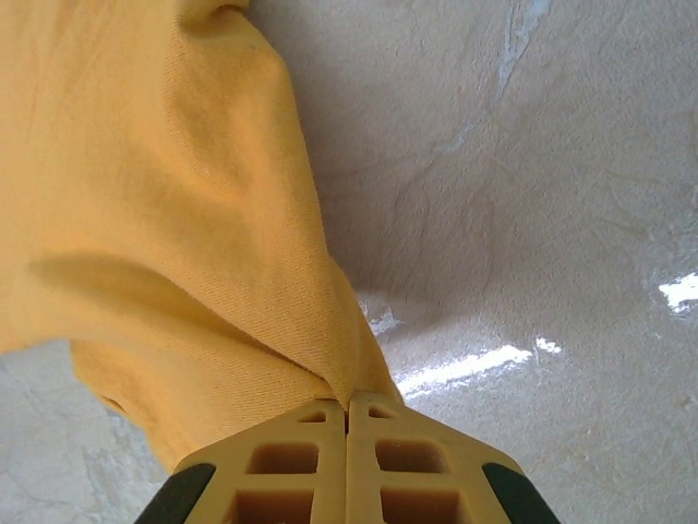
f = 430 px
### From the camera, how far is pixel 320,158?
It's roughly 12.8 centimetres from the lens.

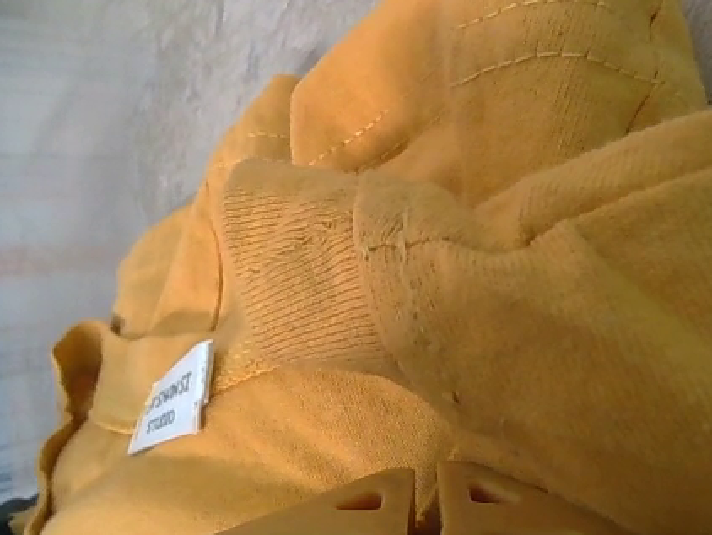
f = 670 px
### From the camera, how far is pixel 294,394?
It's roughly 11.2 centimetres from the lens.

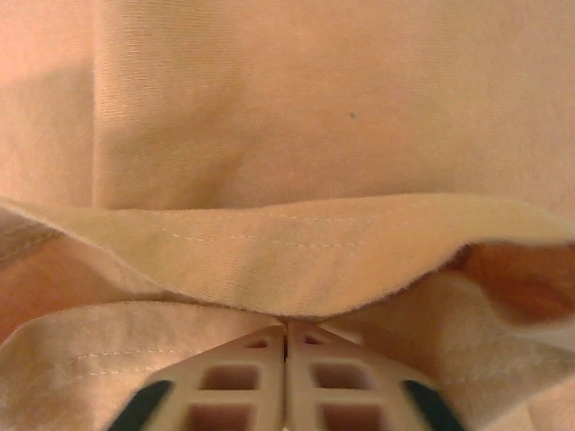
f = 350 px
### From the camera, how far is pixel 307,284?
It's roughly 7.8 centimetres from the lens.

